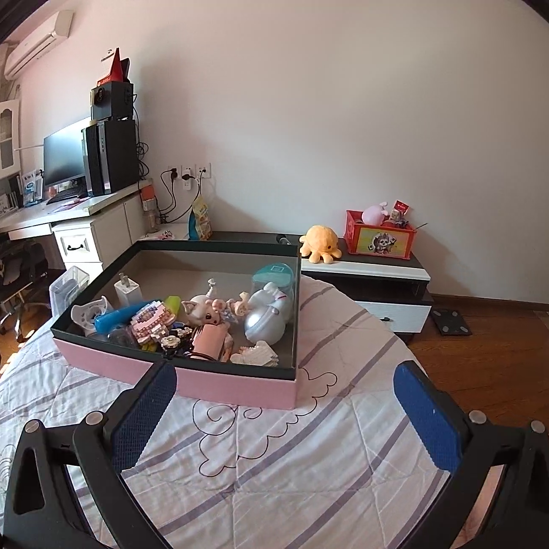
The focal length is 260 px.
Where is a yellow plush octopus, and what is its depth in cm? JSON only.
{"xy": [319, 243], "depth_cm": 110.4}
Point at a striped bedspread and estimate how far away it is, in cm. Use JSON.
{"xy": [341, 469], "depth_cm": 16.8}
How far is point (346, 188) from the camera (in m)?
1.238
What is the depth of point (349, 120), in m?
1.047
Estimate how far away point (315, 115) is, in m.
1.048
